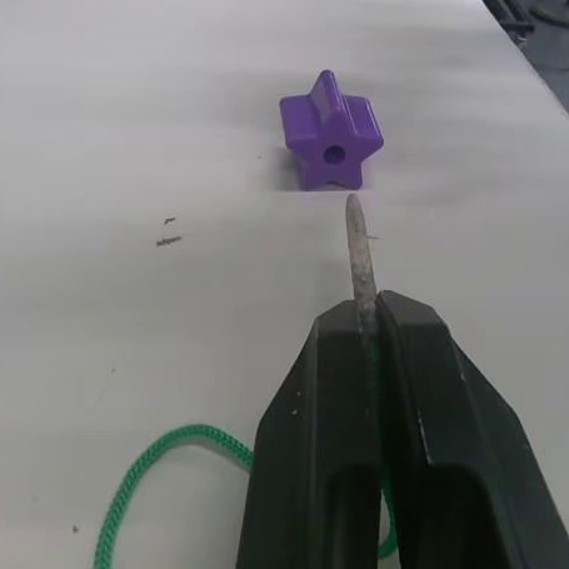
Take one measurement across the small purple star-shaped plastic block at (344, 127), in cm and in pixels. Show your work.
Real size ~ 3.2 cm
Edge pixels: (289, 148), (374, 117)
Size in the image = sqrt((374 - 289)**2 + (148 - 117)**2) = 90 px
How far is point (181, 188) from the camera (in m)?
0.170
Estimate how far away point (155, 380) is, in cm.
11.5
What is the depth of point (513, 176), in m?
0.189
